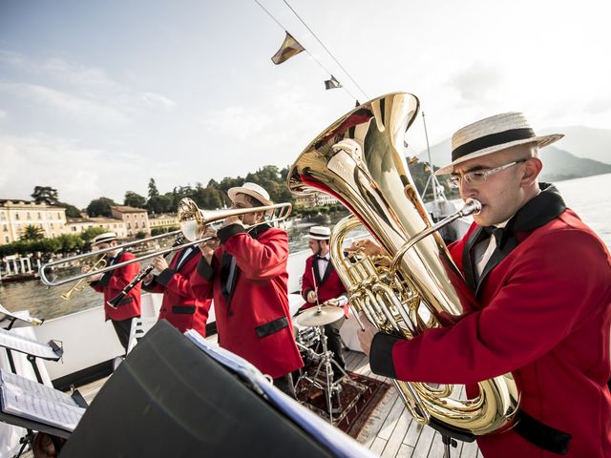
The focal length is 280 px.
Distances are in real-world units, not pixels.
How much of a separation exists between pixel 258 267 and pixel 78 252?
9.59 m

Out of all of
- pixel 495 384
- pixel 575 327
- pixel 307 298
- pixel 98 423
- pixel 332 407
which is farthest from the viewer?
pixel 307 298

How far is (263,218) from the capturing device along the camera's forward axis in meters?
2.63

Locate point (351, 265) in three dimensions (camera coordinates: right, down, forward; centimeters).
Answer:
(26, 21, 158)

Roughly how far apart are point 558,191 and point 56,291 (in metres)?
10.8

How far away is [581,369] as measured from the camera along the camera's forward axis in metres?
0.99

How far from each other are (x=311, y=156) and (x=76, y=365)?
5.29m

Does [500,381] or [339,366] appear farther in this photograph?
[339,366]

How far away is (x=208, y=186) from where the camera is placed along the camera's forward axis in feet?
44.3

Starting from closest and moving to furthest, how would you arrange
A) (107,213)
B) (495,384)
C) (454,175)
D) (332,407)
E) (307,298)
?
1. (495,384)
2. (454,175)
3. (332,407)
4. (307,298)
5. (107,213)

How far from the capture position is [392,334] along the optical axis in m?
1.28

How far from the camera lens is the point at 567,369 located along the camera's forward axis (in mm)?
979

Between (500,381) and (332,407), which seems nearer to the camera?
(500,381)

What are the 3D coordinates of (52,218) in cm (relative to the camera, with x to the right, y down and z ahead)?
(-784, -31, 872)

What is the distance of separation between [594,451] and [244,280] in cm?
205

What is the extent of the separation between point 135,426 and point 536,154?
162 centimetres

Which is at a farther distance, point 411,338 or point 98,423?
point 411,338

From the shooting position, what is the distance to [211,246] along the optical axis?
257cm

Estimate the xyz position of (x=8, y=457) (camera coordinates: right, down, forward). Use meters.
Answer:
(-2.77, 2.13, 2.62)

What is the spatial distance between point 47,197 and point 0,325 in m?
8.27

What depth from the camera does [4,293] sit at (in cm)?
682

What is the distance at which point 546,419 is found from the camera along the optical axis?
1.03 metres

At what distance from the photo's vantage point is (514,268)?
97cm
